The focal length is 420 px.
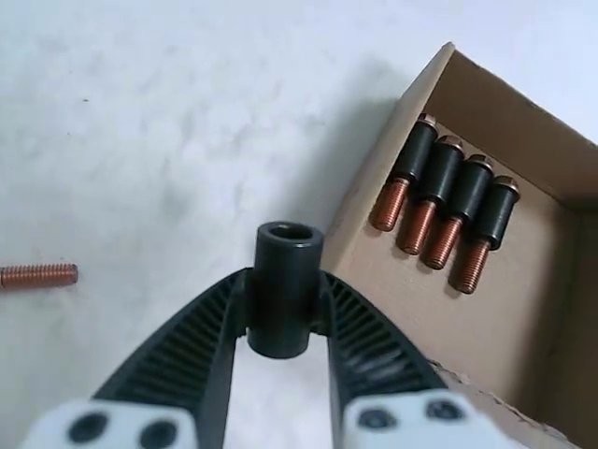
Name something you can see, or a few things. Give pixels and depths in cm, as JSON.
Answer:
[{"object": "sleeve", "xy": [288, 257], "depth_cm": 11.9}]

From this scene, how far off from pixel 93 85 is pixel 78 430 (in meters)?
0.20

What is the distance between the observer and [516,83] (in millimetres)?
298

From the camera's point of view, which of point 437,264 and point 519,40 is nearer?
point 437,264

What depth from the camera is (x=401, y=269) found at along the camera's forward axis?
0.23m

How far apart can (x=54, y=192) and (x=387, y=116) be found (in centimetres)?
18.5

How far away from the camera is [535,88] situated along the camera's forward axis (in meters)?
0.30

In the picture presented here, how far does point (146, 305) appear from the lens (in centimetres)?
19.1

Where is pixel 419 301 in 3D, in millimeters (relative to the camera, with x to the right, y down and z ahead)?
(58, 41, 223)

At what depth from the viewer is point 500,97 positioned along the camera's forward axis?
23.0 cm

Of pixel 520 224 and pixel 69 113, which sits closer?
pixel 69 113

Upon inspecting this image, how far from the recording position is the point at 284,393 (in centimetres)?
19.2

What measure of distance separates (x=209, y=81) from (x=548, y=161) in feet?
0.66

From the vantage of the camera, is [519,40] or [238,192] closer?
[238,192]

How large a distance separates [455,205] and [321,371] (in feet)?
0.37

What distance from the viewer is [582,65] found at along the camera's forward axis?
32.3 cm

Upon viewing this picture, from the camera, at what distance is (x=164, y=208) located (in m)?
0.21

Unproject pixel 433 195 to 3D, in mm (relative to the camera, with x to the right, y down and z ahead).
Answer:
(67, -16, 229)
